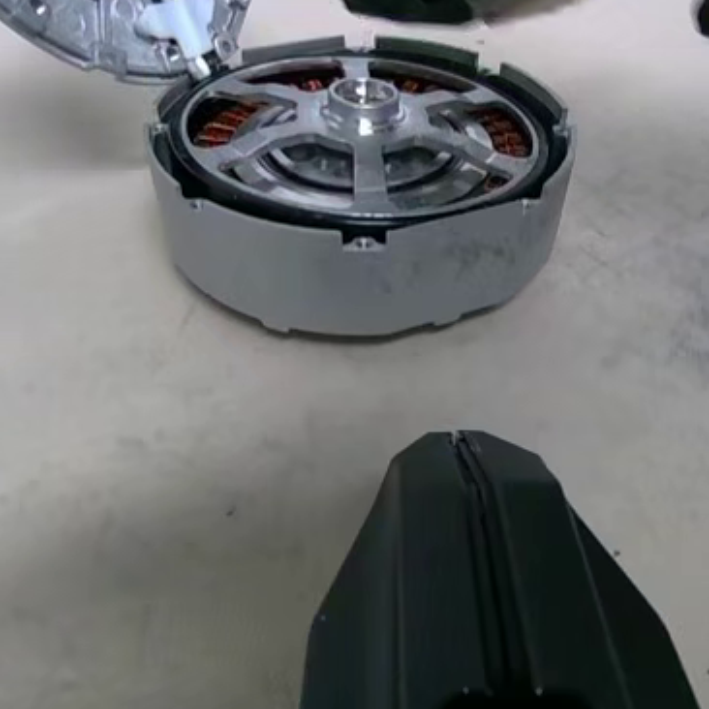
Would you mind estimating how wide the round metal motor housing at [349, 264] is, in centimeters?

8.6 cm

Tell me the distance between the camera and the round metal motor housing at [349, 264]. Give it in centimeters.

14.4 cm

